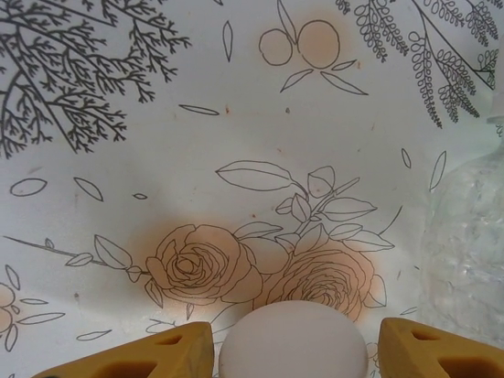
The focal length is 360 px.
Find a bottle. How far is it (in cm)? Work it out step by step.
Position in the image: (294, 359)
Opposite edges: (219, 361), (367, 361)
Size in pixels = 367 − 219 = 148 px
Actual size ≈ 3.7 cm
Distance = focal length × actual size / size in pixels = 360 × 3.7 / 148 = 9.0 cm
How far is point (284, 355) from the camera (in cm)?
8.8
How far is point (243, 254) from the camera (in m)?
0.105
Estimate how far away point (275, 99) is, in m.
0.090
